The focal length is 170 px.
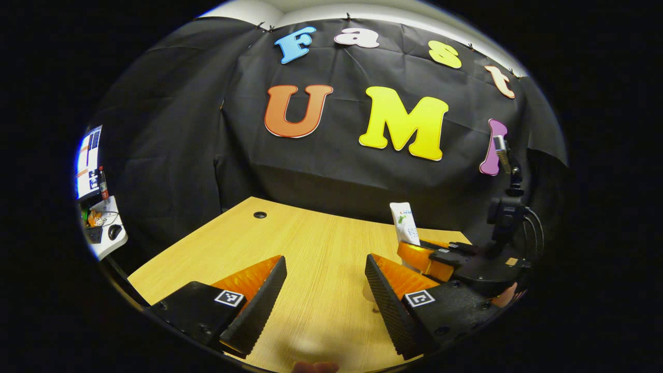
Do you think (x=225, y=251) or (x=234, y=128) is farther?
(x=234, y=128)

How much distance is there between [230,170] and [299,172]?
13.16 inches

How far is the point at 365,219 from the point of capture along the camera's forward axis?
0.69 m

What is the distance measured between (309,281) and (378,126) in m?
0.60

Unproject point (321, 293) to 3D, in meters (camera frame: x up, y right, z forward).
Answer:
(-0.249, -0.018, 0.289)

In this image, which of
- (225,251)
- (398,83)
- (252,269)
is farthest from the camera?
(398,83)

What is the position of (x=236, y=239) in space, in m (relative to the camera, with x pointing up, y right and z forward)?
(-0.160, -0.267, 0.400)

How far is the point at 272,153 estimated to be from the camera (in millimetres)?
645

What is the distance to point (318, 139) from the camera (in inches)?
24.09

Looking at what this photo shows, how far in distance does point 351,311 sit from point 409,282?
25.6 centimetres

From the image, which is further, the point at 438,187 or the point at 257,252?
the point at 438,187

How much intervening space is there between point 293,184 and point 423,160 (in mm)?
538

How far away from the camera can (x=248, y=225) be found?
1.595ft

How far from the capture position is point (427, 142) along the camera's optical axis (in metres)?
0.53

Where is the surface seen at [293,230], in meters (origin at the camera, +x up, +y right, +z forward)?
(-0.149, -0.119, 0.518)

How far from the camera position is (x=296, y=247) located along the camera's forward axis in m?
0.43

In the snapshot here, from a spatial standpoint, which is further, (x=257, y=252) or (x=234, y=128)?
(x=234, y=128)

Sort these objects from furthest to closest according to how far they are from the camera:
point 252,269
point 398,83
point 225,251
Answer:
point 398,83
point 225,251
point 252,269

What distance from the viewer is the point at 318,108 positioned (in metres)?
0.58

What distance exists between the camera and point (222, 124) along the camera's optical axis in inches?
22.82

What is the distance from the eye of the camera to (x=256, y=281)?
0.09 m

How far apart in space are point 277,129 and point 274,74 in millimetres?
330

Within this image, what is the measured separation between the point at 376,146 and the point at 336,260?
1.517 feet
